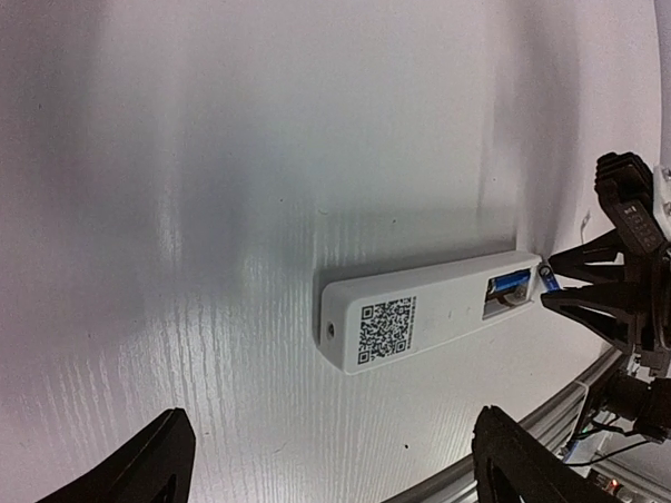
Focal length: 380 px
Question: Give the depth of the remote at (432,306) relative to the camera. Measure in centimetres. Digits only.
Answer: 16.4

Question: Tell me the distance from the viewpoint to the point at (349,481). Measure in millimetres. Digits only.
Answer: 197

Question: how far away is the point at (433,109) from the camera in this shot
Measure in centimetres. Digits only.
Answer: 16.8

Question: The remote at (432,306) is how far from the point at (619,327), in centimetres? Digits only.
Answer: 16.0

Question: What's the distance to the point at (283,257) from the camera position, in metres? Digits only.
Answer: 0.144

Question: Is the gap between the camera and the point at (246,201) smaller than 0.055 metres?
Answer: No

